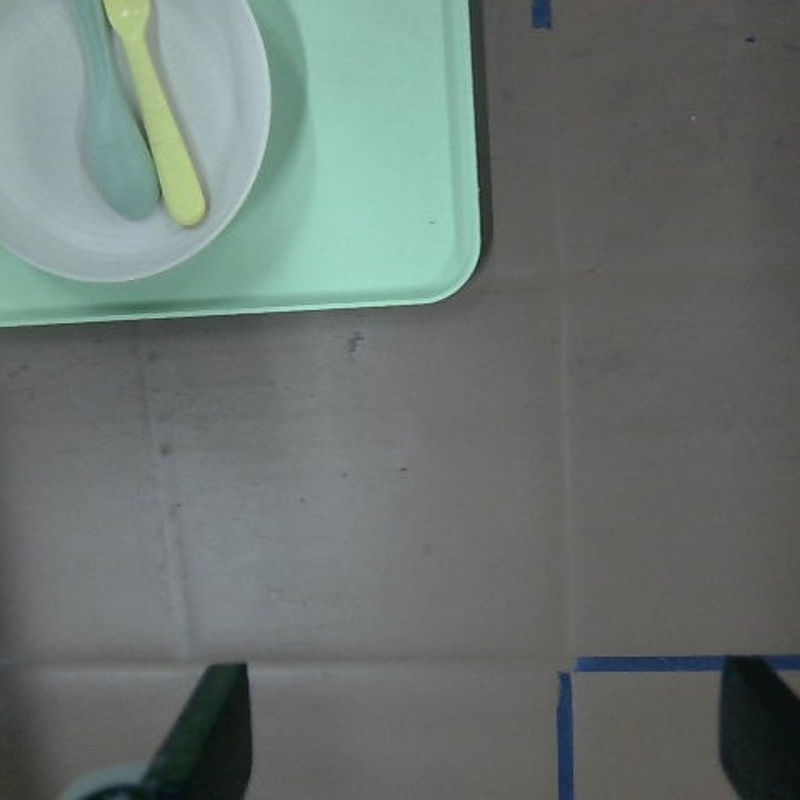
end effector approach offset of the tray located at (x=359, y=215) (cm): 29.2
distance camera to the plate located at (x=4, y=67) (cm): 43.7
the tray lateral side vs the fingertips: left
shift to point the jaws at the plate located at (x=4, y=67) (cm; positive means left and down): 25.2, -21.8
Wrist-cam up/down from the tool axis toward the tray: up
